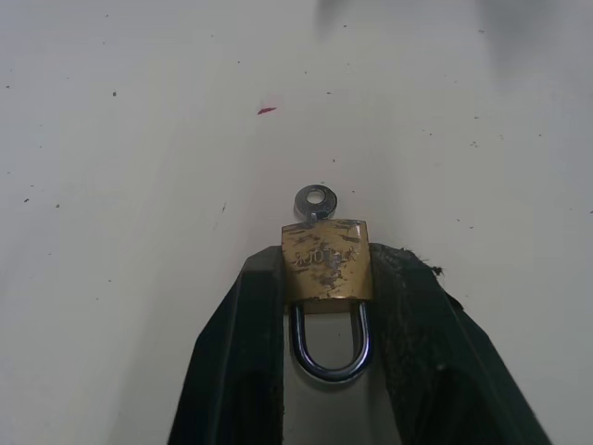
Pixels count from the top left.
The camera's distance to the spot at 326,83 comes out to 5.6 inches.
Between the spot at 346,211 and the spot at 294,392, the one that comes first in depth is the spot at 294,392.
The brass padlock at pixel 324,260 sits 3.6 inches from the camera.
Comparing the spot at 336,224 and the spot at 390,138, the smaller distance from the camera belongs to the spot at 336,224.
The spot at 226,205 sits 4.7 inches from the camera.
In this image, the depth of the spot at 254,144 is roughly 5.1 inches.
